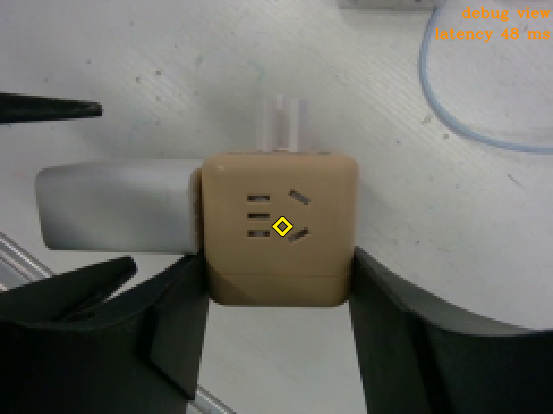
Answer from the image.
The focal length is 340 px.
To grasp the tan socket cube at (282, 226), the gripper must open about 0.05 m.
